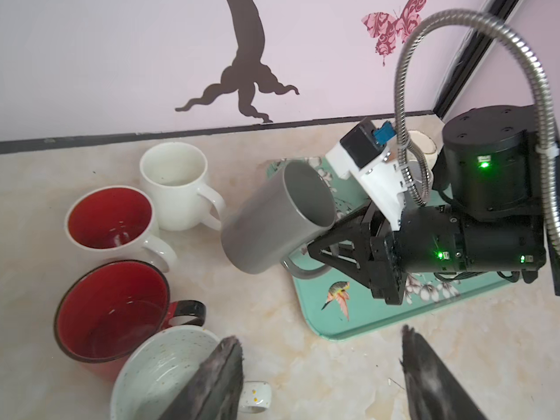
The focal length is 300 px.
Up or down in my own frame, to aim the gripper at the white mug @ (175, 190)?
down
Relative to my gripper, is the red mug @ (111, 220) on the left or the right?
left
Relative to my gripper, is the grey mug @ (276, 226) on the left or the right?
left
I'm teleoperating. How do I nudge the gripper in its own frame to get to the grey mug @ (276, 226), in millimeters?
41 left, 74 down, 178 forward
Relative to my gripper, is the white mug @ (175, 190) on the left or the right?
left
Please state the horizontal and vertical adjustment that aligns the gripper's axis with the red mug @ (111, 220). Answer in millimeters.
254 left, 111 down
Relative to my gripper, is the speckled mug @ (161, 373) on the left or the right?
left
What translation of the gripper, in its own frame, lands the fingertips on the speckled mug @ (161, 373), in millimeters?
159 left, 203 down, 125 forward
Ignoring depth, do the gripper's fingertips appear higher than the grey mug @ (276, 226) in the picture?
no
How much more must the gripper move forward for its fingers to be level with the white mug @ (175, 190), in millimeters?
262
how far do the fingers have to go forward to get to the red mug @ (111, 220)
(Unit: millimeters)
245
